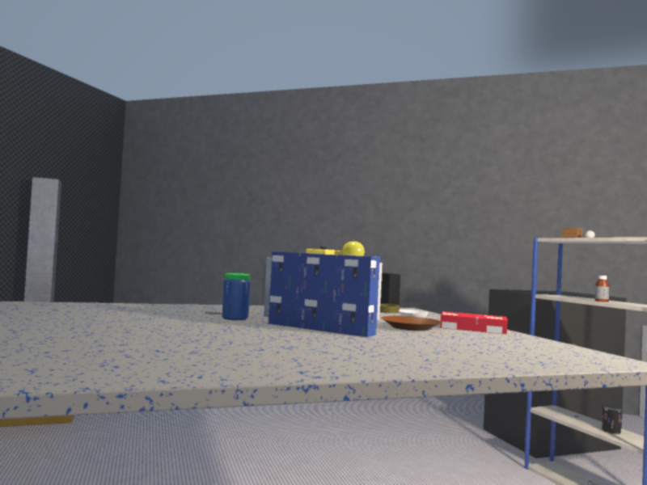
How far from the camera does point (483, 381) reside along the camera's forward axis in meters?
0.848

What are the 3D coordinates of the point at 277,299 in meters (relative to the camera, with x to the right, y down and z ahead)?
(-0.122, 0.153, 1.327)

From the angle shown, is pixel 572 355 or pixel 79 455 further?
pixel 79 455

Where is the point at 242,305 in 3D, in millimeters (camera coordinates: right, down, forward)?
(-226, 174, 1375)

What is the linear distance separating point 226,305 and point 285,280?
7.64 inches

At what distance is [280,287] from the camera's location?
1325mm

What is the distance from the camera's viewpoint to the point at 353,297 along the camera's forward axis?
1220 mm

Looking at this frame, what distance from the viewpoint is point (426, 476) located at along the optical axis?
7.634ft

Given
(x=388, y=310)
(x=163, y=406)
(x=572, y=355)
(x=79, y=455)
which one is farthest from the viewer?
(x=79, y=455)

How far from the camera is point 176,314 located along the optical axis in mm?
1443

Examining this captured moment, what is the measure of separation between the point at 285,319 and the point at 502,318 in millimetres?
616

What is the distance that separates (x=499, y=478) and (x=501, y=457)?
0.901 ft

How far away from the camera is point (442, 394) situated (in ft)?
2.693

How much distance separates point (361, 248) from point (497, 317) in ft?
1.478

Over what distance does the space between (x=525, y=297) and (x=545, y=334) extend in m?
0.222

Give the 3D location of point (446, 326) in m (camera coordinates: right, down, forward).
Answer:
(0.355, 0.241, 1.428)

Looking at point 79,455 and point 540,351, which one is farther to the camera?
point 79,455

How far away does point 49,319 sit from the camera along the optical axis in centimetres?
121.7

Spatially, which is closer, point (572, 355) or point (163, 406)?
point (163, 406)

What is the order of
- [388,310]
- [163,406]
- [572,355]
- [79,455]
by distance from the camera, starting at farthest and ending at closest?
[79,455] → [388,310] → [572,355] → [163,406]

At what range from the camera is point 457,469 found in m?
2.427

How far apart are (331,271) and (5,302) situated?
1.015m

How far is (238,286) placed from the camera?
1.371m
